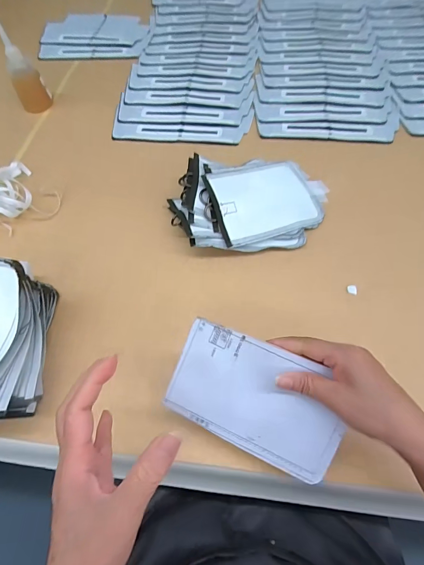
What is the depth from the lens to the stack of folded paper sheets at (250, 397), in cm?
33.7
